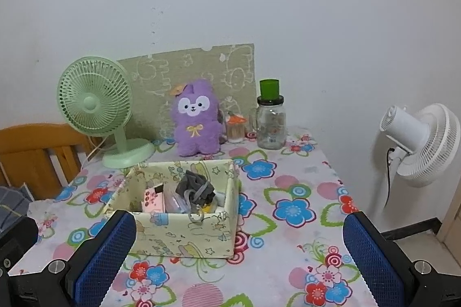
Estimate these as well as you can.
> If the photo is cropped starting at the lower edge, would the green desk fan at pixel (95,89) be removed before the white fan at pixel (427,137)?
no
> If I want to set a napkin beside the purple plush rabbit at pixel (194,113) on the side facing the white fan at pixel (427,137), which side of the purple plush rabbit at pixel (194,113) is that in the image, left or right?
right
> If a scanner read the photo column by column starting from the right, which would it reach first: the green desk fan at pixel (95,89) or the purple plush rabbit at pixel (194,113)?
the purple plush rabbit
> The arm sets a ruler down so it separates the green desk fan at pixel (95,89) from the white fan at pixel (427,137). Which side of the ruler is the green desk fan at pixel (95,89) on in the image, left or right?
left
